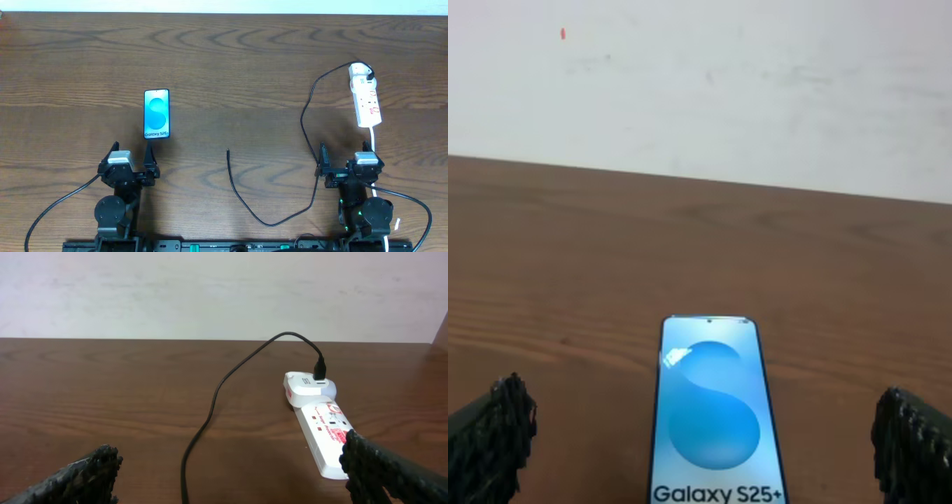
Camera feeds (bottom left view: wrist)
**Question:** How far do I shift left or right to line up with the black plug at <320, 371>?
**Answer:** Roughly 14.7 centimeters right.

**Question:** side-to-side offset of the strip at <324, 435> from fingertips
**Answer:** Best guess: 13.2 centimeters right.

